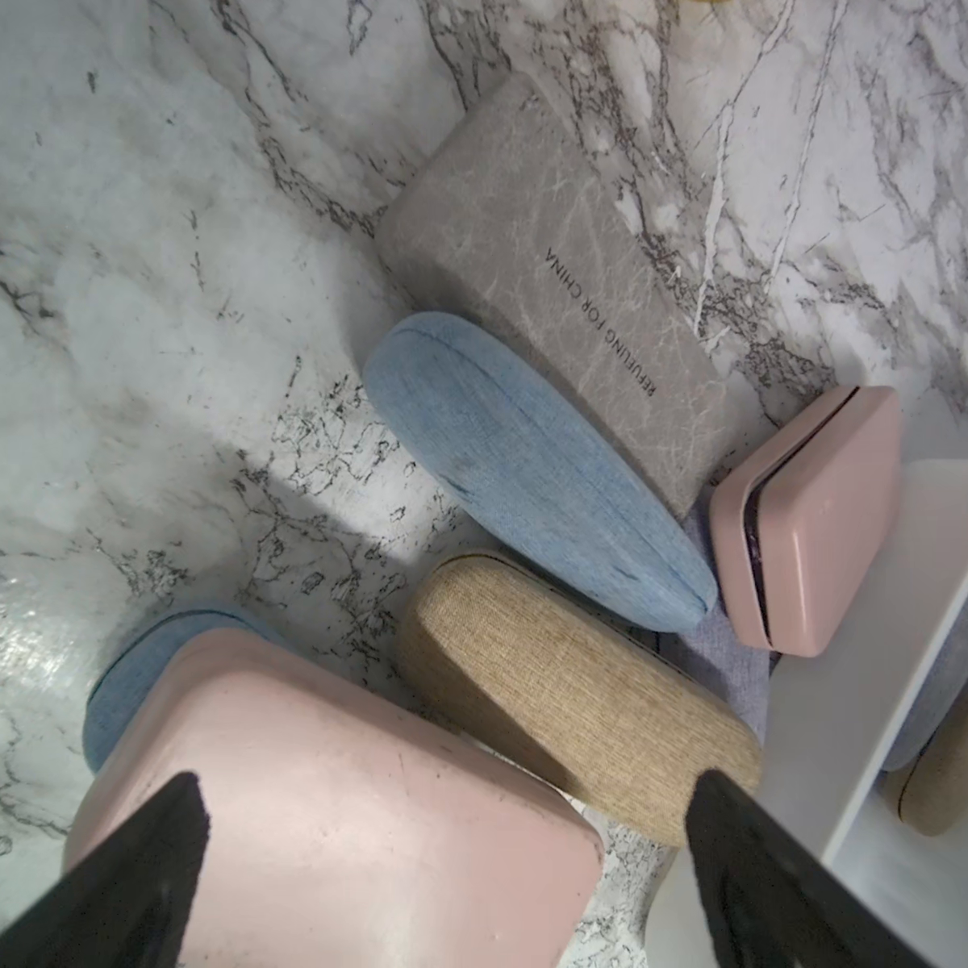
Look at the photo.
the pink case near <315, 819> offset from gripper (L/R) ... Left by 0.03 m
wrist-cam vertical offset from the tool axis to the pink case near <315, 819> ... Down by 0.05 m
